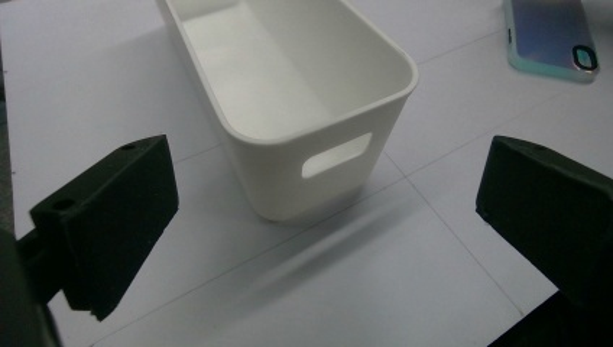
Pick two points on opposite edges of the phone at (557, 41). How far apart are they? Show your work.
Physical span ≈ 7.9 cm
Endpoints: (508, 41), (593, 41)
Span in the image = 593 − 508 = 85 px
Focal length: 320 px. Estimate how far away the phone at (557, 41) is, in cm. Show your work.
Distance = focal length × physical span ÷ span in the image = 320 × 7.9 ÷ 85 = 29.7 cm
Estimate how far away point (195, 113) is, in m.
0.260
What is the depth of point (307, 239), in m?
0.203
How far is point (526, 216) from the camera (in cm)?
7.7
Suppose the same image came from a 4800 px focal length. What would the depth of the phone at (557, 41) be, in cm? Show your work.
Distance = focal length × physical span ÷ span in the image = 4800 × 7.9 ÷ 85 = 446.1 cm
